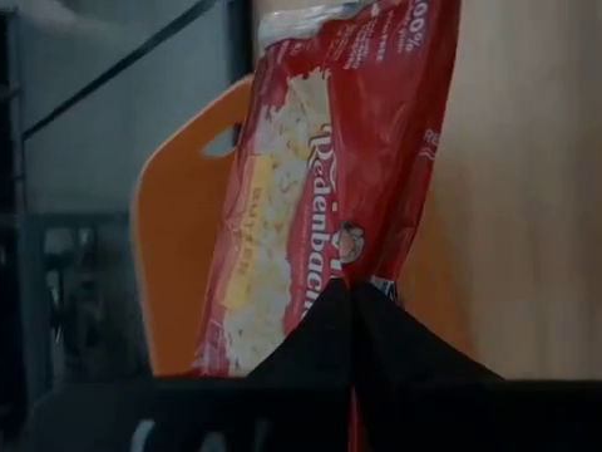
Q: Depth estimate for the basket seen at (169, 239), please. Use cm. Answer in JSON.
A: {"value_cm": 30.0}
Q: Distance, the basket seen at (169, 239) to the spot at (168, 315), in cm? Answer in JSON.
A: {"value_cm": 5.5}
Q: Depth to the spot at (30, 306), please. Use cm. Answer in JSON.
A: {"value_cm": 210.1}
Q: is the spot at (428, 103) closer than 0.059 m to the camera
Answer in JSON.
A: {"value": false}
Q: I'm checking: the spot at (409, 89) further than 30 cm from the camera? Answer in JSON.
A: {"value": false}
